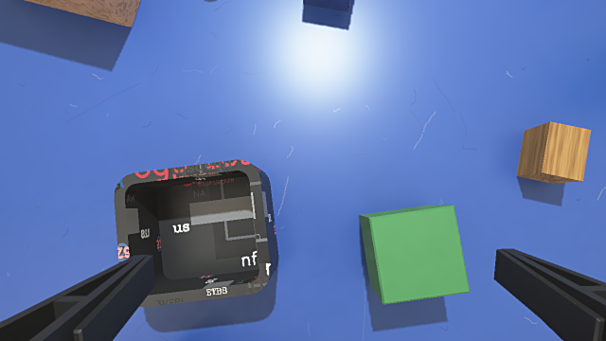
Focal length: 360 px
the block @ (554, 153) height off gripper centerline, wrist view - up by 0.018 metres
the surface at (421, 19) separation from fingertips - 0.247 metres
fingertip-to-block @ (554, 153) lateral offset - right by 0.166 metres
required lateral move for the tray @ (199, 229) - left
